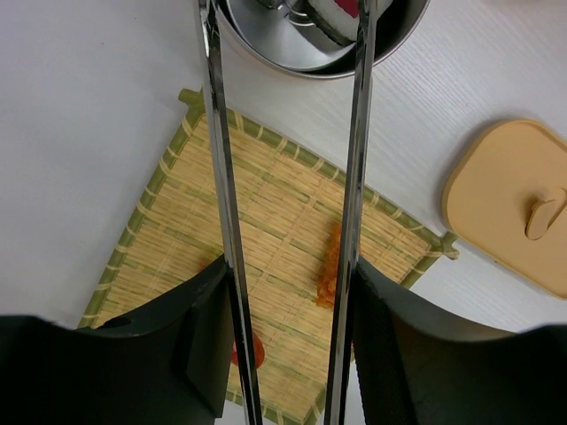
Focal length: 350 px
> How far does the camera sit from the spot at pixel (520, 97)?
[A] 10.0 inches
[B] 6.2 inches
A
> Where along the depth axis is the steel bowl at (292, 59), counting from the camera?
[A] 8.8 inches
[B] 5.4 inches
A
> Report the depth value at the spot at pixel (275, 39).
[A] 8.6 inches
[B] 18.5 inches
A
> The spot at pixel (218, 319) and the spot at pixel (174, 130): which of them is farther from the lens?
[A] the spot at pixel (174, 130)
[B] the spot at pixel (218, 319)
A
